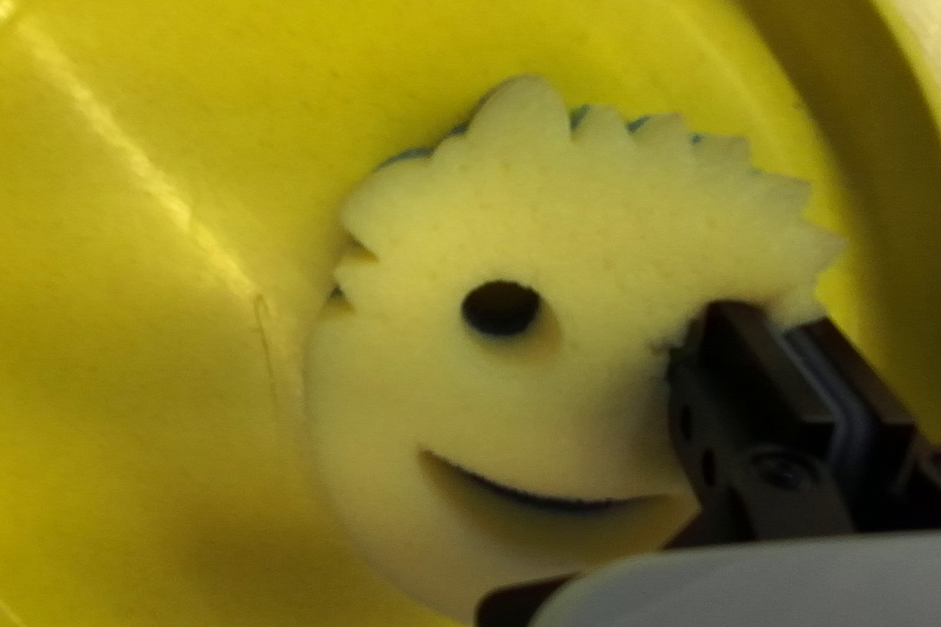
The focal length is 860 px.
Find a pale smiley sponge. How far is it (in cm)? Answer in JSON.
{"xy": [553, 233], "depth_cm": 14.4}
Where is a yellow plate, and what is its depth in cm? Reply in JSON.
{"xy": [83, 99], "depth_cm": 17.5}
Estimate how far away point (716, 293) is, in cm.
14.4
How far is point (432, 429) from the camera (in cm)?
16.0
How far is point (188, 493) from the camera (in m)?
0.206
